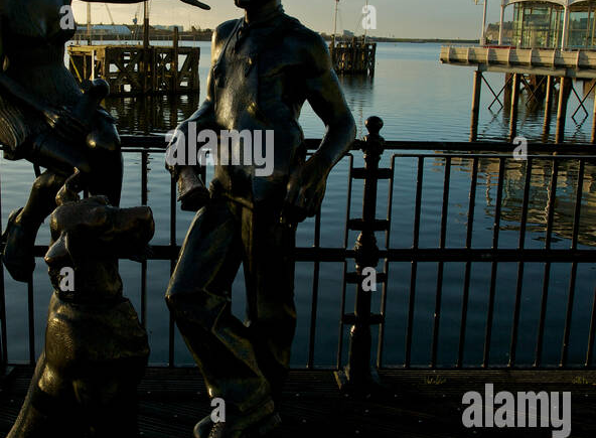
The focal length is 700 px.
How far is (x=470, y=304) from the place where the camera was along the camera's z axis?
43.4 ft

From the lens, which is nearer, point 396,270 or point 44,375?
point 44,375

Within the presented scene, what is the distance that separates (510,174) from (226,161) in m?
24.2

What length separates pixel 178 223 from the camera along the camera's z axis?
630 inches

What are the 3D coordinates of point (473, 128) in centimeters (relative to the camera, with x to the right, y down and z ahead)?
(868, -458, 3643)

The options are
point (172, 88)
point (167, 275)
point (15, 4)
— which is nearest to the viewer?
point (15, 4)

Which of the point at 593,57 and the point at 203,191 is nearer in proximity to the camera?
the point at 203,191

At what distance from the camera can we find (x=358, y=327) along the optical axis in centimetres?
461

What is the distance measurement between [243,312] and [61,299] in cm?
854

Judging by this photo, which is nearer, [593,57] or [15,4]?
[15,4]

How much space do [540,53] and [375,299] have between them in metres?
30.0

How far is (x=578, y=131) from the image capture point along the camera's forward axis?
44267 millimetres

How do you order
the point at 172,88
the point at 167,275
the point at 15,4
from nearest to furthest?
the point at 15,4 < the point at 167,275 < the point at 172,88

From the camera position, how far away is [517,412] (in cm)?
443

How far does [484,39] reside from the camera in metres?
58.1

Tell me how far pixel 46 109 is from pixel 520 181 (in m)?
23.8

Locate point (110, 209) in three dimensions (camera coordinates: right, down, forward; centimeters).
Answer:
(-67, -3, 243)

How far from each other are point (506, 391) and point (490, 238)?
11723 millimetres

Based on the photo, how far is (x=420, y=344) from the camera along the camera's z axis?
447 inches

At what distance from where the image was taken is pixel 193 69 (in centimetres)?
4651

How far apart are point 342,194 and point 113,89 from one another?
25.6m

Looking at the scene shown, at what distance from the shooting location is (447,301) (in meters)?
13.1

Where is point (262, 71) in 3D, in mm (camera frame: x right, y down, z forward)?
(-186, -740, 3516)
